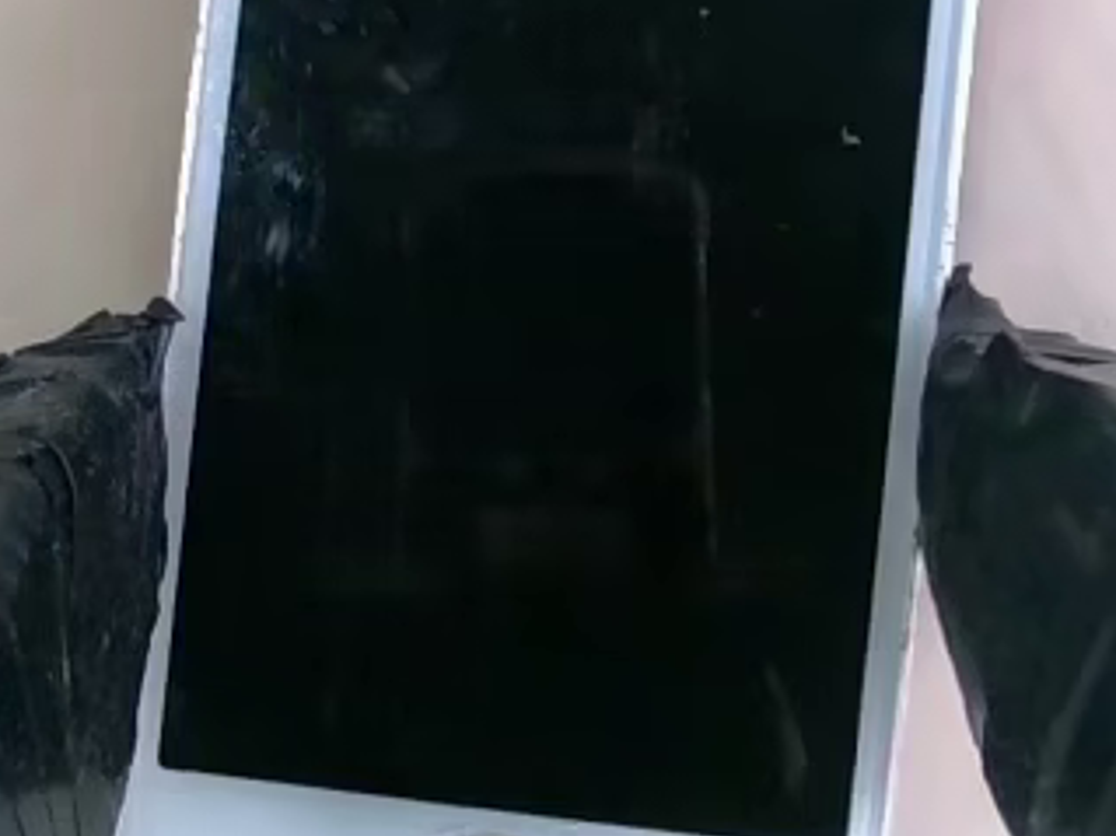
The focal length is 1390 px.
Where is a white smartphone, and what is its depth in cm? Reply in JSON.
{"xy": [585, 71], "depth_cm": 9.7}
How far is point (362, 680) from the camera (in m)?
0.095
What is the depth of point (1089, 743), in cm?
7.2
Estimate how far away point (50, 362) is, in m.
0.088
